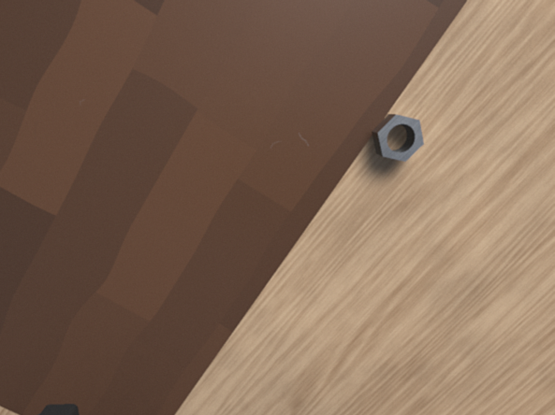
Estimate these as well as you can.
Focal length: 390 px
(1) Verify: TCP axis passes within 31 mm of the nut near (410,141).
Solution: No
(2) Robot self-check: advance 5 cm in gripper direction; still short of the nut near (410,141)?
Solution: Yes
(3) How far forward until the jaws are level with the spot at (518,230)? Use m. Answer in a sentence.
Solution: The gripper's remaining advance to be level with the spot at (518,230) is 0.125 m.
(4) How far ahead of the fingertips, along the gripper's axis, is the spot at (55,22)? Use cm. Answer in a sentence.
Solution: The forward offset of the spot at (55,22) from the gripper's fingertips along the gripper's axis is 12.2 cm.
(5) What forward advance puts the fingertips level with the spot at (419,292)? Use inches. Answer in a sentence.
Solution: The spot at (419,292) lies ahead of the gripper tips, along the gripper axis, by 4.9 in.
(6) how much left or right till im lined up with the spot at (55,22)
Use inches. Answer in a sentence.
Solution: To line the gripper up with the spot at (55,22), it needs to move 4.1 in to the left.
